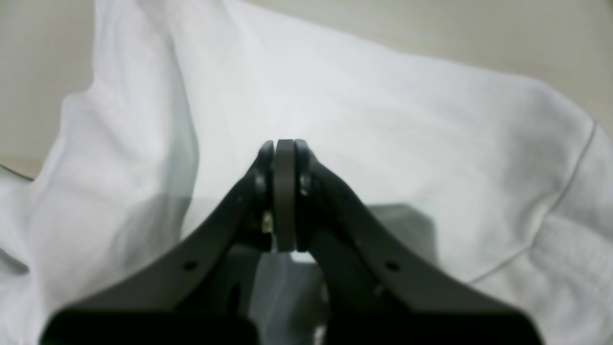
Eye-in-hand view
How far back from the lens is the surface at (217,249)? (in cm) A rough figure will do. 6 cm
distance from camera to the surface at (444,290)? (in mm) 52 mm
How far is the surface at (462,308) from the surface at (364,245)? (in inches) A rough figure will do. 1 in
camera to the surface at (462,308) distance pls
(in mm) 47 mm
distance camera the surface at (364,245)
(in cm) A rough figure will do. 6 cm
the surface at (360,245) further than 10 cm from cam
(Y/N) N
